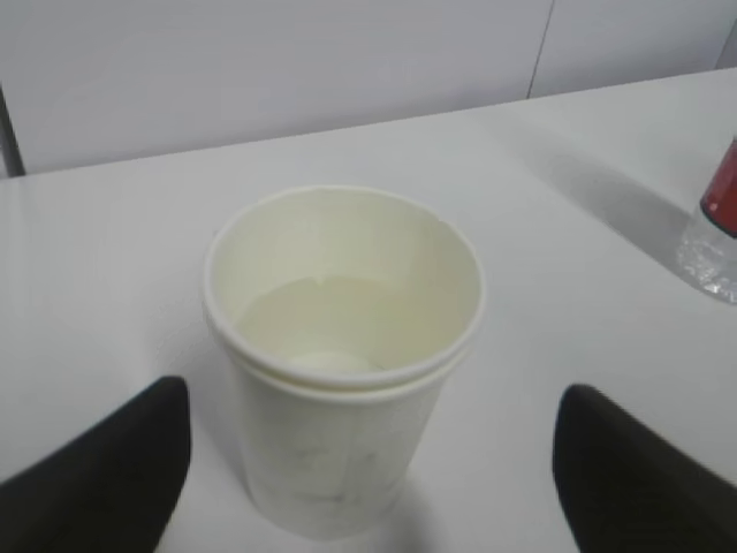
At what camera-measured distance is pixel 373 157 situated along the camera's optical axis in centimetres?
37.3

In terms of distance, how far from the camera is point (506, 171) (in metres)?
0.374

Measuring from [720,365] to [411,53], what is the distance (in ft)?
0.922

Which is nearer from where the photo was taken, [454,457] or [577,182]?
[454,457]

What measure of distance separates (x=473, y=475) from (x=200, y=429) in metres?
0.095

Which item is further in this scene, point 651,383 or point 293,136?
point 293,136

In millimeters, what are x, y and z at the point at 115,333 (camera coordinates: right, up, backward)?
(-101, -30, -229)

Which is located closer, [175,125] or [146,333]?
[146,333]

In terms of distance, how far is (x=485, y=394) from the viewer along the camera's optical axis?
22.2 centimetres

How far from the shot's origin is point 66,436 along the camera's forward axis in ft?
0.624

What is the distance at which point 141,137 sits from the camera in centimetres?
34.7

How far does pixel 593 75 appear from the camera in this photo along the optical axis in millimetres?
523

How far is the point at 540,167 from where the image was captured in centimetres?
38.3

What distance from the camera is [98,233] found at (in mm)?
279

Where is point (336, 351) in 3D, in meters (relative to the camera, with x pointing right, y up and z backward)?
(-0.012, -0.034, -0.206)

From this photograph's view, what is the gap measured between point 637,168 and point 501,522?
29.5 centimetres

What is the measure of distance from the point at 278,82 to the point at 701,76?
43.9 centimetres
